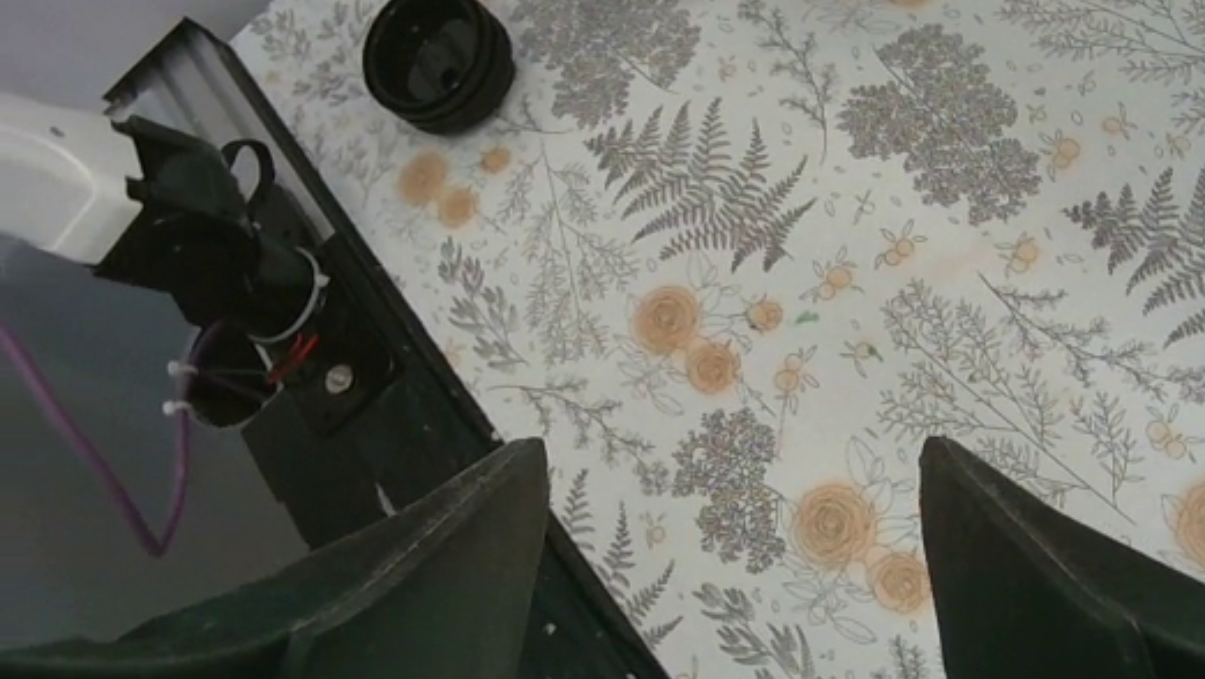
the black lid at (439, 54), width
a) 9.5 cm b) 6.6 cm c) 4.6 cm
a

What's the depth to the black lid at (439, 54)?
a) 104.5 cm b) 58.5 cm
b

